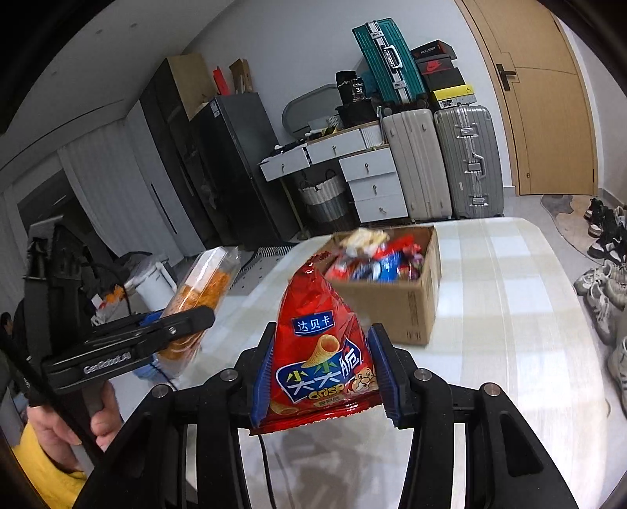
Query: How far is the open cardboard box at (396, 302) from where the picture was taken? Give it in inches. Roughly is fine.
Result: 11 inches
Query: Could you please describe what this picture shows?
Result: A black gripper holds a red snack bag over a table with an open cardboard box of packets, while another gripper holds a clear package of orange-brown food, in a room with suitcases, drawers and shoes in the background.
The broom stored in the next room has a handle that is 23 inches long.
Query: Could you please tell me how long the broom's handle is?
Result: The broom's handle is 23 inches long.
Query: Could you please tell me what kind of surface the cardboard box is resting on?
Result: A table with a pale checked cover
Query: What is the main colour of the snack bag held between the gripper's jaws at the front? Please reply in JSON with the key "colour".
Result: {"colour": "red"}
